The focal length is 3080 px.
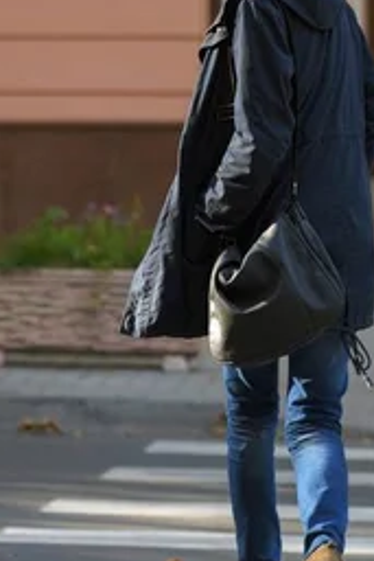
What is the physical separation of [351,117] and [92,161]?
13.0 metres

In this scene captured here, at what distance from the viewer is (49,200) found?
20182 mm

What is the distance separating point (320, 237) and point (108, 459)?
4.92 meters

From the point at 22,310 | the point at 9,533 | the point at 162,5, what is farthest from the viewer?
the point at 162,5

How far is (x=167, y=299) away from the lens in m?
7.26

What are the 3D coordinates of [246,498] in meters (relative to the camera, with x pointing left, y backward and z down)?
(-0.14, -7.41, 0.52)

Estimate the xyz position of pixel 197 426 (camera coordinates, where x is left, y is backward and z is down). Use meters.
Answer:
(-0.05, -12.91, 0.61)

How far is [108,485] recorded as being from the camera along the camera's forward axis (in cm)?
1105

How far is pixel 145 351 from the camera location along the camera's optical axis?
1401cm

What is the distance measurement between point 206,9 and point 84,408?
7697 millimetres

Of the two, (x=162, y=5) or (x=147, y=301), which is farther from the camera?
(x=162, y=5)

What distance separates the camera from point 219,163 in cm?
722

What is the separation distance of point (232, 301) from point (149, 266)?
351 millimetres

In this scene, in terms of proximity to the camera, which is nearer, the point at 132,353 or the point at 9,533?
the point at 9,533

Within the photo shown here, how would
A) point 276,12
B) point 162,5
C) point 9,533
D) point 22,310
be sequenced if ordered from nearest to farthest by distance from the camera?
point 276,12, point 9,533, point 22,310, point 162,5

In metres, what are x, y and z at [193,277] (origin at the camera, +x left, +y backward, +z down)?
(-0.02, -7.26, -0.01)

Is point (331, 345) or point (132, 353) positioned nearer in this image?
point (331, 345)

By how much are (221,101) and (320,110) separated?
25 centimetres

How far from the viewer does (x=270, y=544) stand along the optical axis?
7.46 m

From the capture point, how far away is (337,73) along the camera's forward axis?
716 cm

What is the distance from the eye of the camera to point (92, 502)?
10.5 m

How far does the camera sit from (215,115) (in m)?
7.23

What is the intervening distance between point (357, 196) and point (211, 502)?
3490 mm
